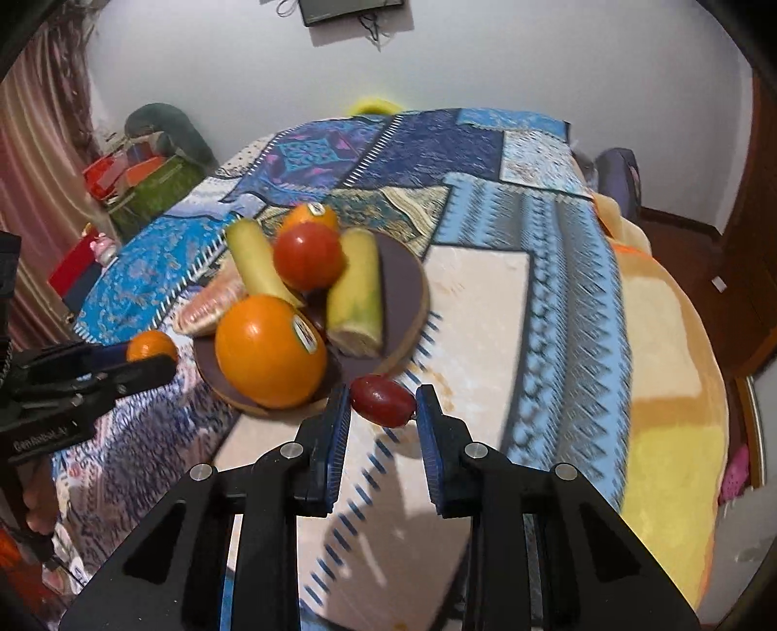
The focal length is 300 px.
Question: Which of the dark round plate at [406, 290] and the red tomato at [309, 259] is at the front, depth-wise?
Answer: The red tomato sits closer.

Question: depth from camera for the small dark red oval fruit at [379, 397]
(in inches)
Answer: Estimated at 4.4 inches.

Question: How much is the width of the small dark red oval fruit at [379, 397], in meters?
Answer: That'd be about 0.018 meters.

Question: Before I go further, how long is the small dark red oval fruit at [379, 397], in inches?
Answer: 1.1 inches end to end.

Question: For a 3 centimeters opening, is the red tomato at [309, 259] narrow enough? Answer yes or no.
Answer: No.

